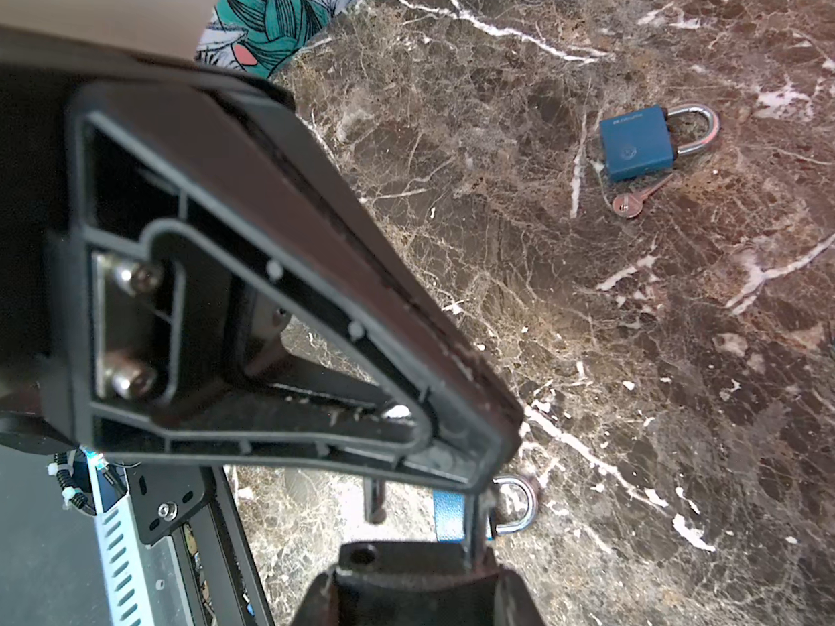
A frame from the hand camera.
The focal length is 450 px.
Input: Starting from the centre of the picture, which direction leads away from the small key at (627, 204), right or left? Return JSON.
Output: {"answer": "left"}
Input: In the camera view, is neither 'the gripper is left of the padlock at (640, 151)' nor 'the padlock is right of the gripper' false? Return JSON.
Output: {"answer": "yes"}
